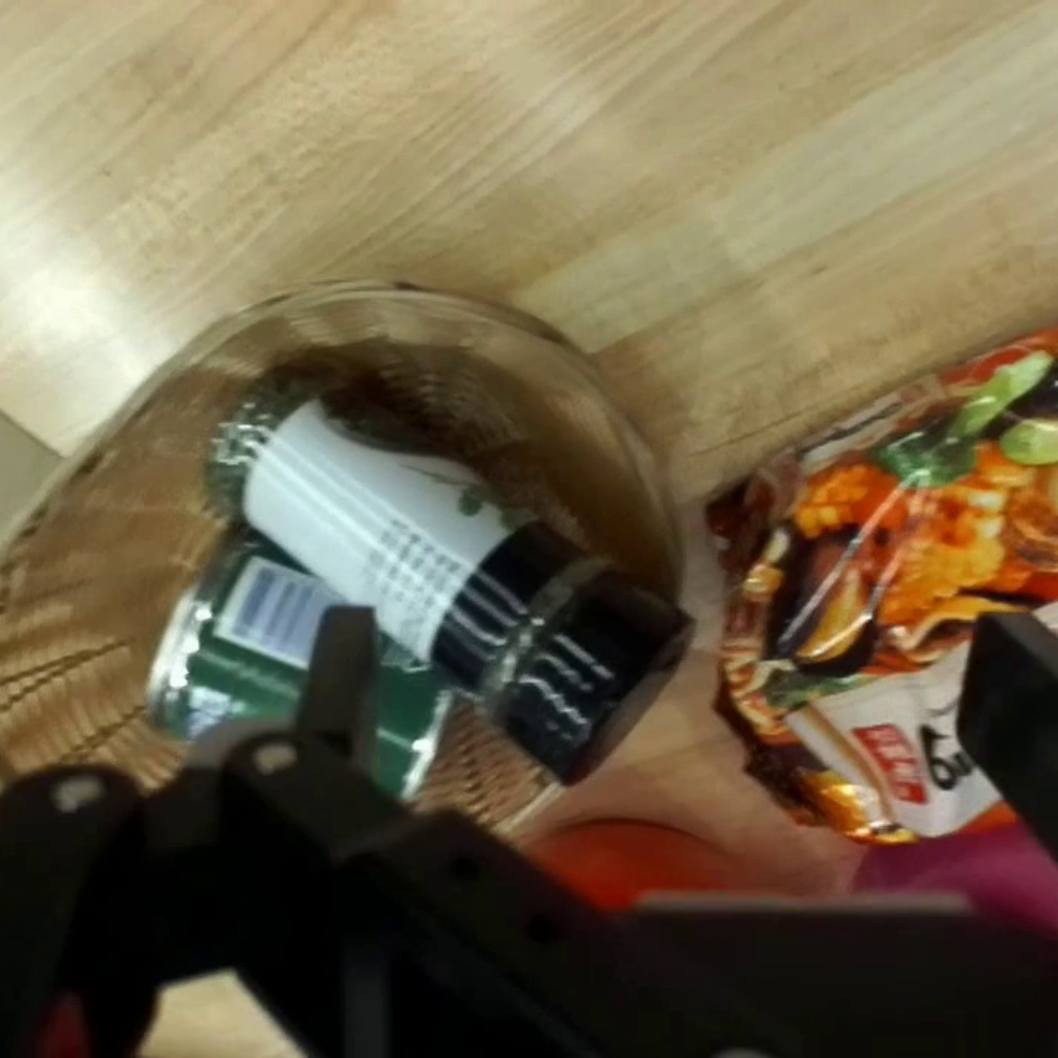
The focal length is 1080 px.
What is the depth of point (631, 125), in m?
0.274
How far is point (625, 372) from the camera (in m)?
0.301
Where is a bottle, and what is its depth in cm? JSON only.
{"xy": [535, 626], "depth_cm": 23.9}
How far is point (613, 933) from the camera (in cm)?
8.2
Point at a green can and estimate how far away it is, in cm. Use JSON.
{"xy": [241, 629], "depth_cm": 27.5}
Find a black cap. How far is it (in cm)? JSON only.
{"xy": [594, 673], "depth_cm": 23.6}
